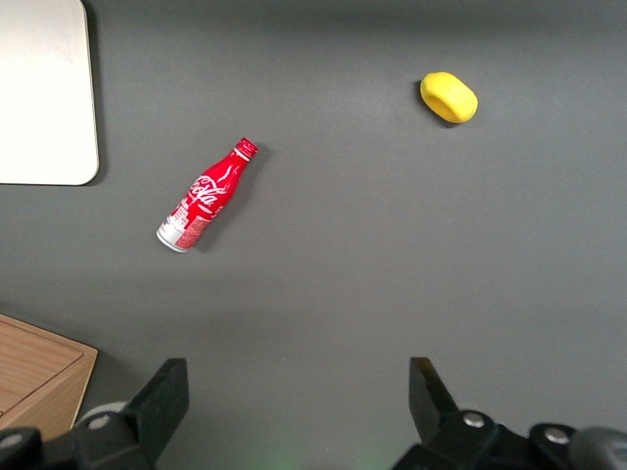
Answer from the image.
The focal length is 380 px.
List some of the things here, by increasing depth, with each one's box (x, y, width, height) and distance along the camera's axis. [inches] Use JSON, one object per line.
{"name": "yellow lemon", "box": [420, 71, 58, 52], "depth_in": 19.6}
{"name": "wooden box", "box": [0, 314, 97, 126], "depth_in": 19.9}
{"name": "red coca-cola bottle", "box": [157, 138, 101, 115], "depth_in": 20.3}
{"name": "silver laptop", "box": [0, 0, 98, 185], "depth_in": 21.5}

